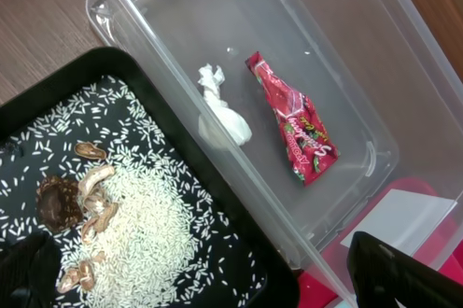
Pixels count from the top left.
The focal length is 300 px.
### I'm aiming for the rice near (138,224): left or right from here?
left

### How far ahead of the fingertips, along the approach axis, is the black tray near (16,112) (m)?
0.138 metres

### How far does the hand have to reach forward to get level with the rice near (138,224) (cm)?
13.0 centimetres

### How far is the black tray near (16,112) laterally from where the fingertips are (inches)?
left: 5.4 inches

